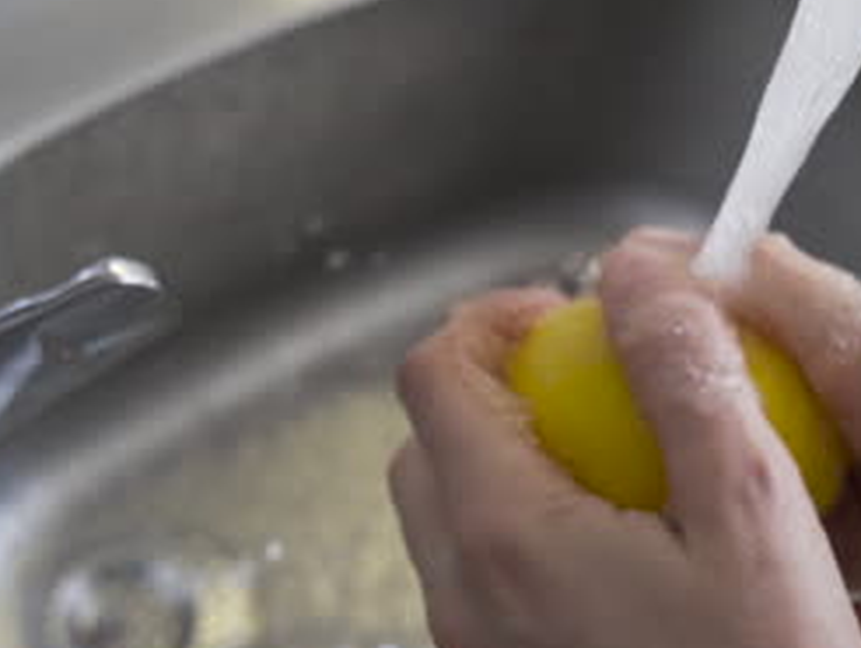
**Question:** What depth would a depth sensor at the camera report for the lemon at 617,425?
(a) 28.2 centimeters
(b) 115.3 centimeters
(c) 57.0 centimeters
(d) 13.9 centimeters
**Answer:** c

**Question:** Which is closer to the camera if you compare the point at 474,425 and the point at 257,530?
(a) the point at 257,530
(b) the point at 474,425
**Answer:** b

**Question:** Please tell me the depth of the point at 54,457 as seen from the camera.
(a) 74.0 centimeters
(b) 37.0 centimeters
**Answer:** a

